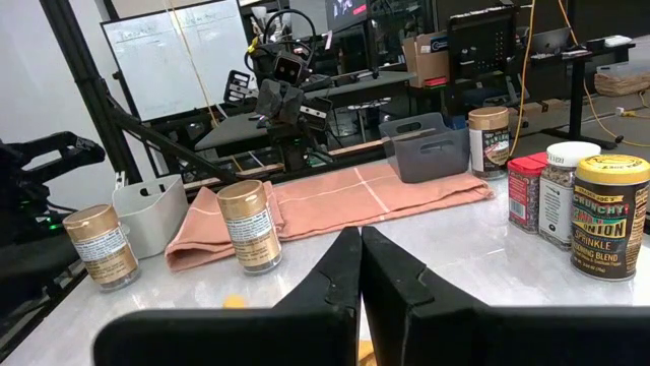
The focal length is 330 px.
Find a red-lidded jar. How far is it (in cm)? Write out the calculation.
Location: (526, 167)
Edge pixels: (527, 157), (527, 232)
Span in the image = 232 - 157 = 75 px
Physical span: about 9.1 cm
Distance from the camera = focal length * physical span / span in the image = 330 * 9.1 / 75 = 40.0 cm
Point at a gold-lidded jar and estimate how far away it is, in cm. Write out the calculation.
Location: (242, 196)
Edge pixels: (237, 183), (266, 271)
Span in the image = sqrt((266 - 237)^2 + (271 - 183)^2) = 93 px
Physical span: about 11.9 cm
Distance from the camera = focal length * physical span / span in the image = 330 * 11.9 / 93 = 42.2 cm
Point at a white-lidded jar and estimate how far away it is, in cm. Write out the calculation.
Location: (565, 153)
Edge pixels: (545, 239), (576, 141)
Span in the image = sqrt((576 - 545)^2 + (239 - 141)^2) = 103 px
Physical span: about 11.3 cm
Distance from the camera = focal length * physical span / span in the image = 330 * 11.3 / 103 = 36.2 cm
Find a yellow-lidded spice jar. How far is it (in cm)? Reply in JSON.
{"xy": [612, 176], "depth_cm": 26.9}
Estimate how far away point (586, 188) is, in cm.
29.1
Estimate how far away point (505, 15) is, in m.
0.960
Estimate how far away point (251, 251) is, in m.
0.414
